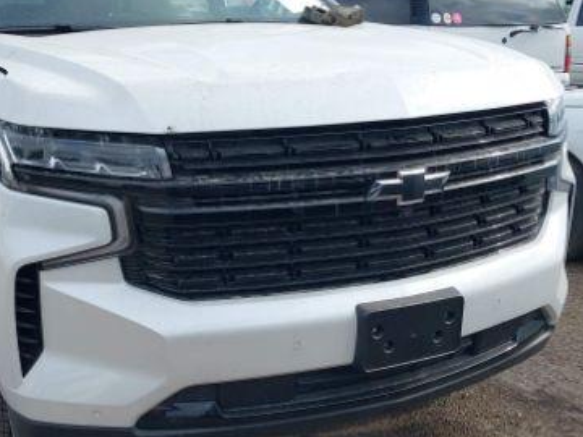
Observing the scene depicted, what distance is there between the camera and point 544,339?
10.0ft

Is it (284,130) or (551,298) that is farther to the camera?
(551,298)

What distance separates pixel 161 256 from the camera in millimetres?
2291

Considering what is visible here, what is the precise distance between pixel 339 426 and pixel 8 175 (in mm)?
1136

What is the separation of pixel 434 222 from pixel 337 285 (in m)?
0.36

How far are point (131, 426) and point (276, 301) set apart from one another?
0.50 m

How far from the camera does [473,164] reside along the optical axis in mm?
2673

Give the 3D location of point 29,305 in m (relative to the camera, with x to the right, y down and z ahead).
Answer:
(-0.68, 0.23, 2.30)

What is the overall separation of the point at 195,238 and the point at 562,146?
1.46 metres

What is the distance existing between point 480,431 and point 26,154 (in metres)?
1.98

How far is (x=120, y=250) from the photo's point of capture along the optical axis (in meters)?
2.25

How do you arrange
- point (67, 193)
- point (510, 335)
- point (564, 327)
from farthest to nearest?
point (564, 327) > point (510, 335) > point (67, 193)

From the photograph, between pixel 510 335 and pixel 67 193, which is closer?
pixel 67 193

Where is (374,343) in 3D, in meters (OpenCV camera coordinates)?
(0.22, 0.34, 2.45)

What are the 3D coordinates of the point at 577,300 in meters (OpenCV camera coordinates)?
(1.48, 0.42, 4.88)

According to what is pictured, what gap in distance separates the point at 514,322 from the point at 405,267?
53 centimetres

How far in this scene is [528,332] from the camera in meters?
2.99

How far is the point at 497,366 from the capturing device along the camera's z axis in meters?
2.84

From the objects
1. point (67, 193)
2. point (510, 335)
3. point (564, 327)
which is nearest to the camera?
point (67, 193)

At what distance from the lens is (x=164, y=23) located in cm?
347

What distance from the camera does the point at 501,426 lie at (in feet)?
11.2

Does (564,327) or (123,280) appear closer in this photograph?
(123,280)

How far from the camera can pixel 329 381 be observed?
2492 mm
